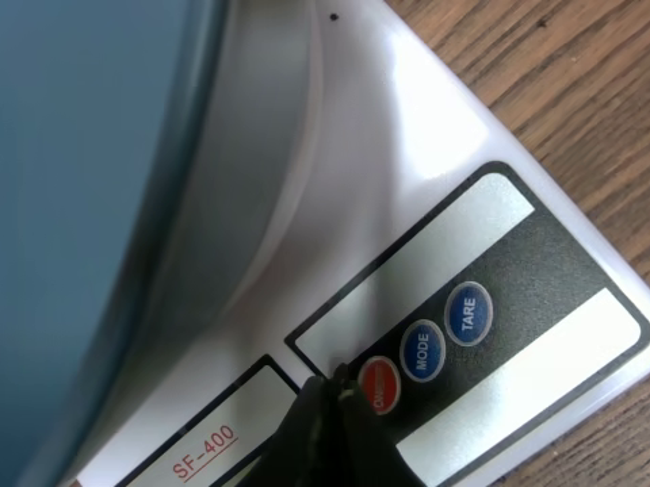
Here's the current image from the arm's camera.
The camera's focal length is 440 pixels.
<question>Find the distance between point 465,173 and point 340,337.
A. 0.084m B. 0.017m C. 0.050m D. 0.029m</question>
<answer>C. 0.050m</answer>
<question>Find the distance between point 624,98 and point 612,192. Measure in metres.</question>
<answer>0.024m</answer>
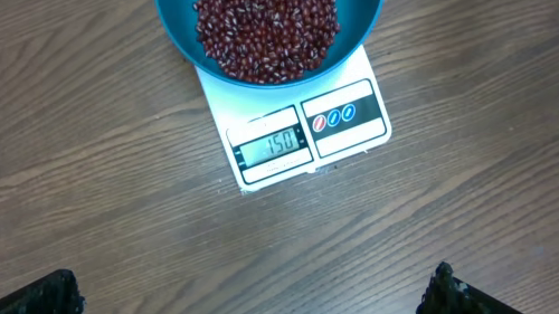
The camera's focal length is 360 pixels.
<question>Find the distance between point 522,149 and point 16,184.
A. 0.501m B. 5.165m C. 2.373m D. 1.090m</question>
<answer>A. 0.501m</answer>
<question>Find the distance between point 134,11 and point 151,123.
A. 0.115m B. 0.067m C. 0.197m</question>
<answer>A. 0.115m</answer>
